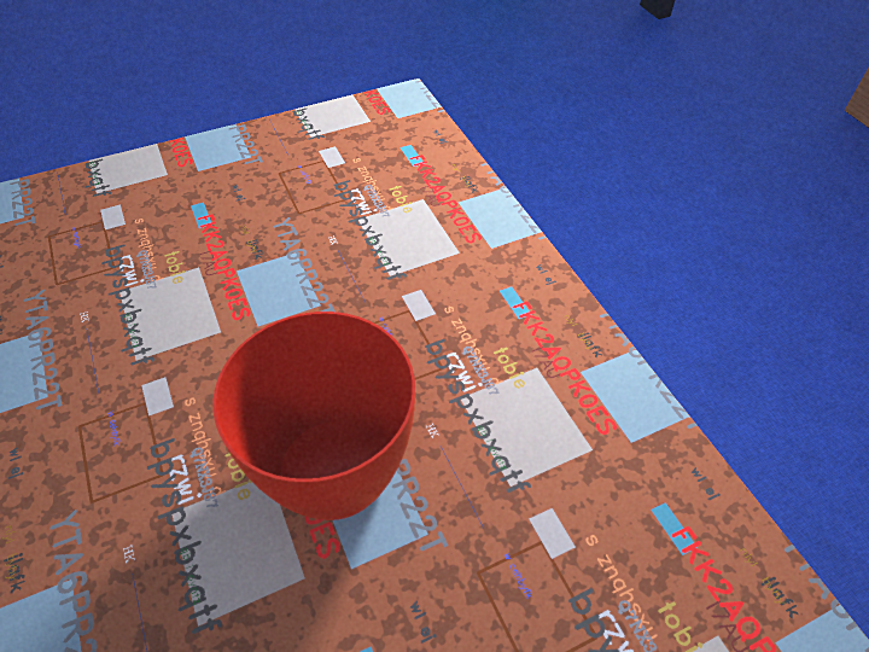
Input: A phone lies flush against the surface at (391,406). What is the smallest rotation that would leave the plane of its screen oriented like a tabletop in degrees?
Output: around 77°
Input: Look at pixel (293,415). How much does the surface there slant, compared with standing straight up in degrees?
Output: around 18°
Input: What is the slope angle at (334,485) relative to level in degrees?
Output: around 88°
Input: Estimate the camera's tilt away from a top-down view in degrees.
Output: around 38°
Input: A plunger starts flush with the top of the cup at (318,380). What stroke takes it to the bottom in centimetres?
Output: around 7.6cm
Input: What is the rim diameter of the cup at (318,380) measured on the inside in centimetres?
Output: around 8.5cm
